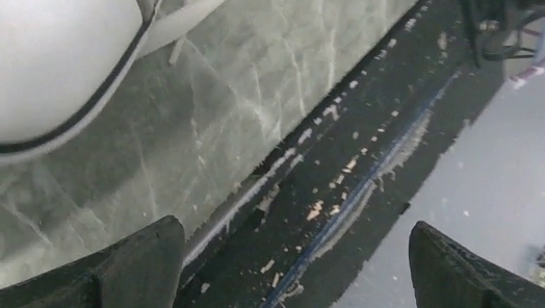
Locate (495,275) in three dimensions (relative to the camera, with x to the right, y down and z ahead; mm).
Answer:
(48, 26, 92)

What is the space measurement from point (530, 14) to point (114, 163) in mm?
333

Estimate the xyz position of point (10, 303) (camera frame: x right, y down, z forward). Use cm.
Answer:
(-4.6, 2.6, 8.2)

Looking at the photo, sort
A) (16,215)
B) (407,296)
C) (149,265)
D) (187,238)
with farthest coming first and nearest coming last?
(407,296) > (187,238) > (16,215) > (149,265)

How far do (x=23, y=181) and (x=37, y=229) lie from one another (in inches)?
0.70

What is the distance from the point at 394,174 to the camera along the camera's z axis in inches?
11.38

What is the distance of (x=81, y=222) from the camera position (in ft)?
0.542

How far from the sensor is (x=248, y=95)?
20.1 centimetres

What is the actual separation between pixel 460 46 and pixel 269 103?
17.7 cm

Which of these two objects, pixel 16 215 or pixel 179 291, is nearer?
pixel 16 215

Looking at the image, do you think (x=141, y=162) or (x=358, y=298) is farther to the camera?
(x=358, y=298)

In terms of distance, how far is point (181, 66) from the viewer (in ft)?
0.580

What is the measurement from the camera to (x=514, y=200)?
480 mm

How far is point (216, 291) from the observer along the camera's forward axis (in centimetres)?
21.5

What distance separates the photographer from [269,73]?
20.6cm

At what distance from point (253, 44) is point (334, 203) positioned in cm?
10.8

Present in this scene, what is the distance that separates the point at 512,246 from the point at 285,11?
0.460 metres

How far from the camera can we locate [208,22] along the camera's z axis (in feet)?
0.591

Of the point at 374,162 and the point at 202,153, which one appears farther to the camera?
the point at 374,162

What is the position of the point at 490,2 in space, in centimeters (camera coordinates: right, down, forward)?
(15.5, -10.8, 31.0)

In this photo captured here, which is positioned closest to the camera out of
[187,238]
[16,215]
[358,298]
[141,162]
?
[16,215]

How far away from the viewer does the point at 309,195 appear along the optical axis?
0.798 feet

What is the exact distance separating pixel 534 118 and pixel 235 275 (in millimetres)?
394
